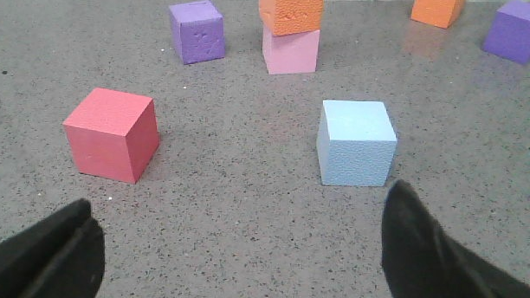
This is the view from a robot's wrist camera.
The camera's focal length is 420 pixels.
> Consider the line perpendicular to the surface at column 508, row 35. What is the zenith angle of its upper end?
89°
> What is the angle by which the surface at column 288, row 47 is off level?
88°
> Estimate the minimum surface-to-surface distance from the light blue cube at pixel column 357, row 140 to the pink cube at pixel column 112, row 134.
6.3 inches
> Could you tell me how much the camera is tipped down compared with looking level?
42°
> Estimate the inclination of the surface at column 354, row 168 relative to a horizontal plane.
90°
